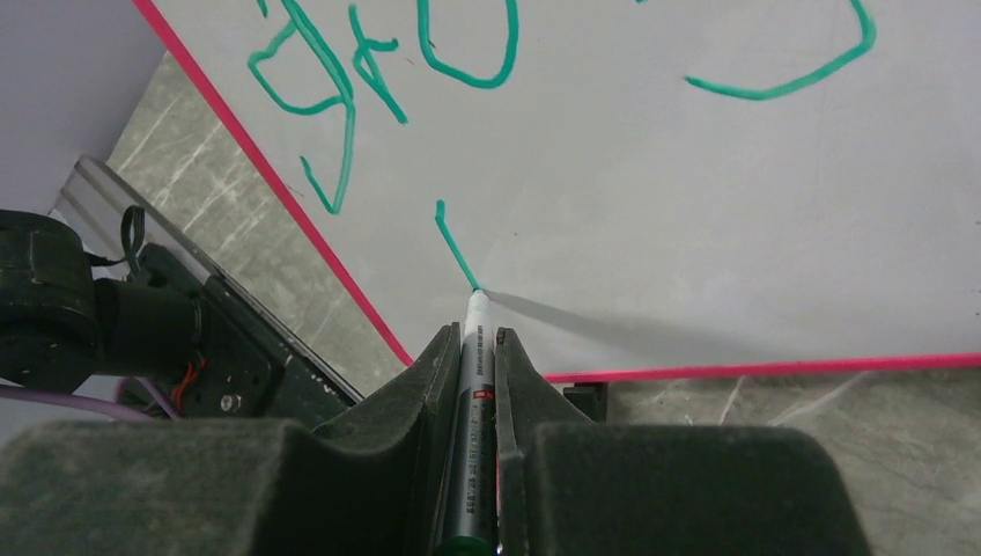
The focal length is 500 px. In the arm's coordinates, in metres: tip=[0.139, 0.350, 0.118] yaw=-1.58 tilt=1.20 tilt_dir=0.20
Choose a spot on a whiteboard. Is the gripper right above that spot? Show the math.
Whiteboard: at (693, 226)
Where the gripper would land: (565, 362)
Error right in the picture ~ 0.060 m
Error up in the picture ~ 0.035 m
Picture right, in the arm's axes = (cos(yaw), sin(yaw)) = (cos(-1.58), sin(-1.58)) = (-0.009, -1.000)
Picture up, in the arm's axes = (-sin(yaw), cos(yaw)) = (1.000, -0.009)
Move = error right * picture right + error up * picture up = 0.060 * (-0.009, -1.000) + 0.035 * (1.000, -0.009) = (0.034, -0.060) m
Target = tip + move = (0.139, 0.350) + (0.034, -0.060) = (0.173, 0.290) m
Length of the move = sqrt(0.034**2 + (-0.060)**2) = 0.069 m
Lined up (within 0.02 m)? 0.069 >= 0.02, so no
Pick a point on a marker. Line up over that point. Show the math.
Marker: at (467, 516)
Where the gripper would land: (565, 362)
Error right in the picture ~ 0.030 m (measured parallel to the ground, though from here the point appears left of the landing spot)
Error up in the picture ~ -0.038 m
Picture right, in the arm's axes = (cos(yaw), sin(yaw)) = (cos(-1.58), sin(-1.58)) = (-0.009, -1.000)
Picture up, in the arm's axes = (-sin(yaw), cos(yaw)) = (1.000, -0.009)
Move = error right * picture right + error up * picture up = 0.030 * (-0.009, -1.000) + (-0.038) * (1.000, -0.009) = (-0.038, -0.030) m
Target = tip + move = (0.139, 0.350) + (-0.038, -0.030) = (0.101, 0.320) m
Length of the move = sqrt((-0.038)**2 + (-0.030)**2) = 0.048 m
Lined up to begin with (within 0.02 m)? 0.048 >= 0.02, so no
